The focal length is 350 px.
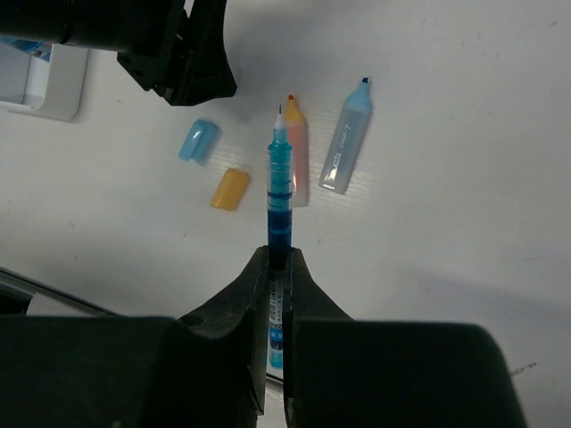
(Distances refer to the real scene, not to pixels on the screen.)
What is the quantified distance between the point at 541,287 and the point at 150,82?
33.6 cm

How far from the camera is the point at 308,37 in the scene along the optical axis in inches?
12.93

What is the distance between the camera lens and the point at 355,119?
0.303m

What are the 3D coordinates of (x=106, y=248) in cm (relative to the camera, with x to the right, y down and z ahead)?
(-21.7, 4.3, 40.4)

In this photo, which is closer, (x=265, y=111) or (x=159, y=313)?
(x=265, y=111)

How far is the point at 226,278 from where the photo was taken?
0.352 metres

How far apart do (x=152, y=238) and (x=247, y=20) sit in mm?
249

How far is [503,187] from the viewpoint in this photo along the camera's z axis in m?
0.274

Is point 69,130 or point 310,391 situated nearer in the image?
point 310,391

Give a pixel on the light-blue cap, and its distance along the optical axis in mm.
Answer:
(197, 141), 349 mm

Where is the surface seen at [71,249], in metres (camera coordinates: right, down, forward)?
(-0.269, 0.046, 0.422)

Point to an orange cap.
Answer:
[228, 189]

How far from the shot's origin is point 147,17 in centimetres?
23.2

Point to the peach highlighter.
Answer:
[297, 152]

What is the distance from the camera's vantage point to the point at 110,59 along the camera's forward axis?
0.406 meters

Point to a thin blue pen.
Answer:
[280, 192]

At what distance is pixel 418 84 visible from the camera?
29.6cm

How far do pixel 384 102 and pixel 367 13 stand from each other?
0.272ft

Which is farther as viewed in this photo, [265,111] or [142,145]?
[142,145]

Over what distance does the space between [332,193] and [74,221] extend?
31.9 centimetres

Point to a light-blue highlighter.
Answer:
[346, 147]

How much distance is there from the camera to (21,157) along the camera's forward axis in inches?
17.82
